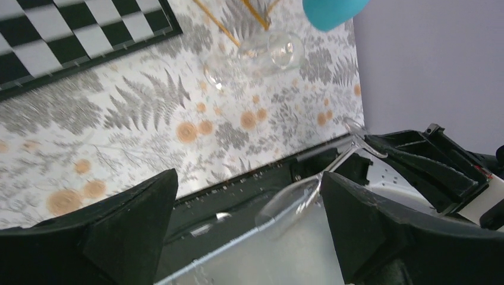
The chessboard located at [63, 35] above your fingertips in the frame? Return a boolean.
True

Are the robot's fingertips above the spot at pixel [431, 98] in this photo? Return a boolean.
False

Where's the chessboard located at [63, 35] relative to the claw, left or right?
left

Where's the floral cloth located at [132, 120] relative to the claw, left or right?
left

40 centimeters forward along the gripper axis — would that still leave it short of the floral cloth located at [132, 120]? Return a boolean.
False

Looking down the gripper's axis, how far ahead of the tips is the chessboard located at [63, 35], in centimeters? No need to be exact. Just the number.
25

